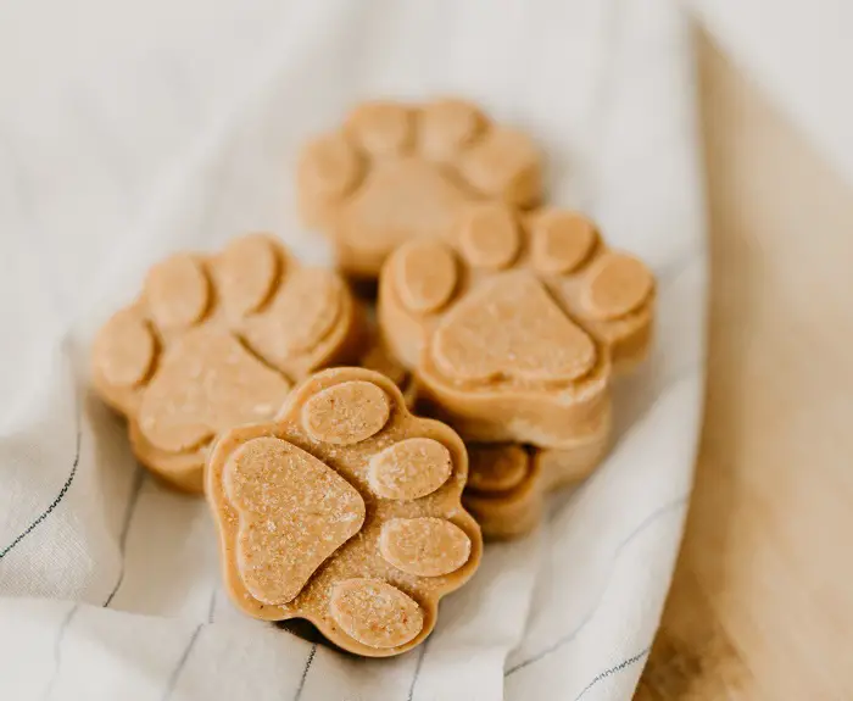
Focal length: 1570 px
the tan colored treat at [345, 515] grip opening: 3.8 centimeters
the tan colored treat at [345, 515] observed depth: 21.8 centimeters
